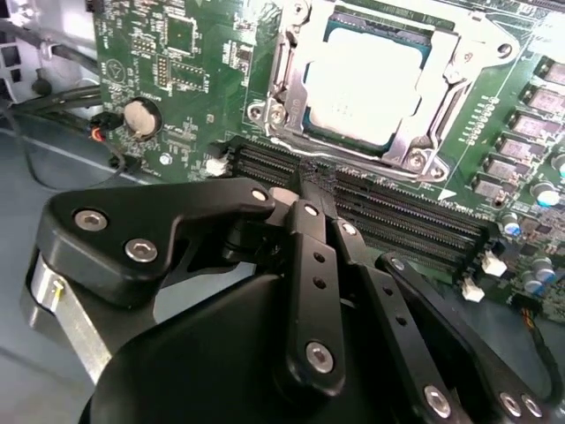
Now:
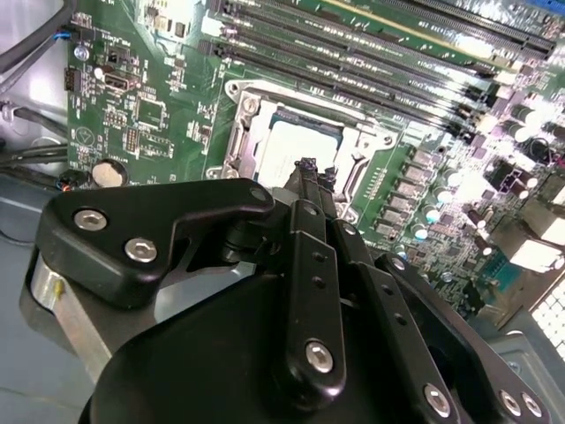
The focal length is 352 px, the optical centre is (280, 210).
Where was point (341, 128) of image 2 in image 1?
[429, 34]
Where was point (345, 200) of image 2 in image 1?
[431, 145]
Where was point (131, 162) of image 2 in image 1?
[164, 101]
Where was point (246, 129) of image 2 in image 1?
[294, 45]
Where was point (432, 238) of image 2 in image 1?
[563, 205]
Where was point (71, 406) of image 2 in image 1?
[59, 377]
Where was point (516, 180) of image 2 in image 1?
out of view
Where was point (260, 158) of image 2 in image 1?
[313, 86]
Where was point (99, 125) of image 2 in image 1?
[128, 56]
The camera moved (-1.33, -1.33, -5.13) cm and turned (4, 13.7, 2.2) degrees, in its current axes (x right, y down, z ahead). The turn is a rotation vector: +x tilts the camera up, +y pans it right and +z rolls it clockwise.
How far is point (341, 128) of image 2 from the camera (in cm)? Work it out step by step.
In image 1: (429, 34)
Lens distortion: small
With the camera's turn undone = (429, 34) rotated by (-4, -13.7, -2.2) degrees = (329, 70)
Shift in y = 70 - 128 = -58 px
Pixels from centre = 70 - 210 = -140 px
Depth = (focal length × move down - pixels from centre × move ahead) / shift = (352 × (-1.33) - (-140) × (-5.13)) / (-58) = (-468.16 - 718.2) / (-58) = -1186.36 / (-58) = 20.5 cm
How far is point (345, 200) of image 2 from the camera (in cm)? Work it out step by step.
In image 1: (431, 145)
Lens distortion: small
With the camera's turn undone = (431, 145) rotated by (-4, -13.7, -2.2) degrees = (336, 170)
Shift in y = 170 - 200 = -30 px
Pixels from centre = 170 - 210 = -40 px
Depth = (focal length × move down - pixels from centre × move ahead) / shift = (352 × (-1.33) - (-40) × (-5.13)) / (-30) = (-468.16 - 205.2) / (-30) = -673.36 / (-30) = 22.4 cm
